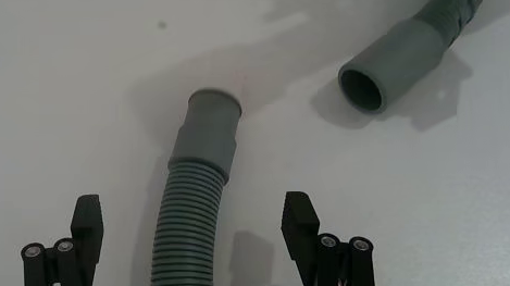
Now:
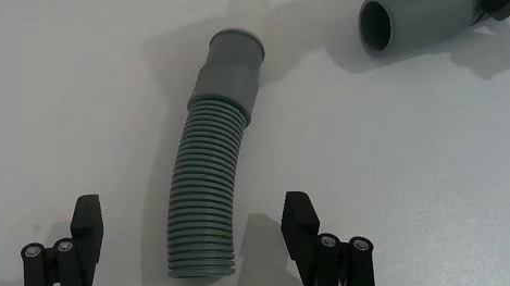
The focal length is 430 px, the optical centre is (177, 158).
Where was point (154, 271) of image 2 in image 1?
out of view
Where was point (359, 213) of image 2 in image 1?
hidden
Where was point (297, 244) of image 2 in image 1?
on the gripper
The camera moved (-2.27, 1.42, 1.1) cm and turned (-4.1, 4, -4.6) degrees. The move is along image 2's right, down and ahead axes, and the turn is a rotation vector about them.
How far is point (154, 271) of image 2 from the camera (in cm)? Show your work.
Same point in image 1: out of view, so can't triangulate
Estimated depth ~ 12.8 cm
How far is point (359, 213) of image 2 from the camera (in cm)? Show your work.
Same point in image 1: hidden, so can't triangulate
Estimated depth ~ 14.3 cm
